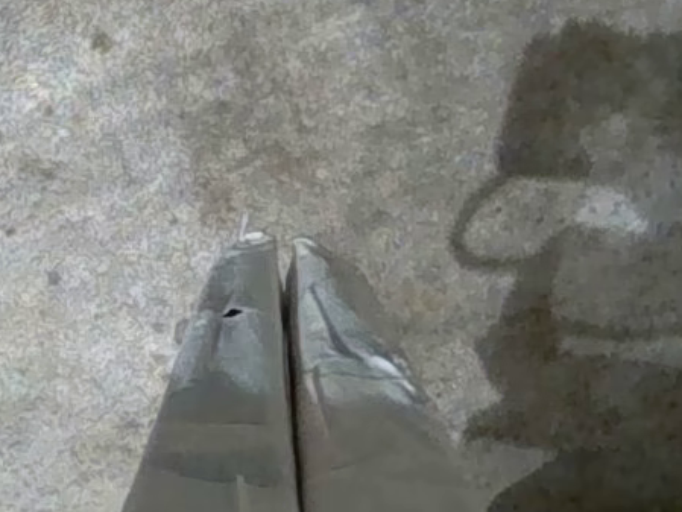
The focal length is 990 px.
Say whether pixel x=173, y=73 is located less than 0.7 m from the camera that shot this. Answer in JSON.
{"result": true}
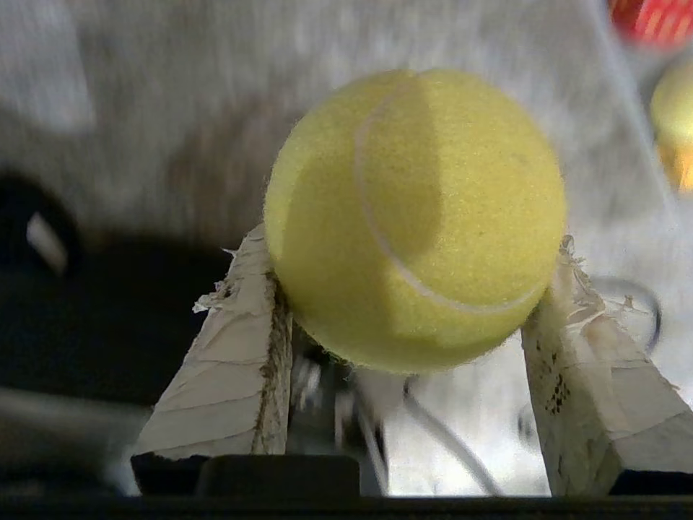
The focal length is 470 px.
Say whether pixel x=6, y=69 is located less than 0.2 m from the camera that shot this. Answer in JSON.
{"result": false}
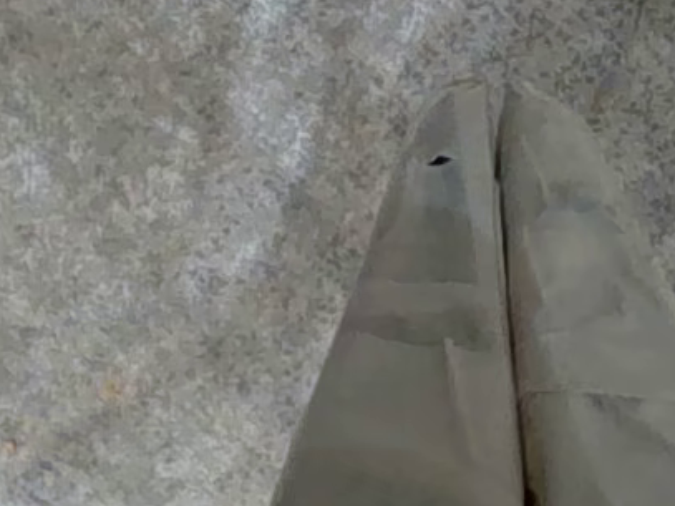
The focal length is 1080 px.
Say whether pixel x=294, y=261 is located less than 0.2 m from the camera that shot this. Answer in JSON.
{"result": false}
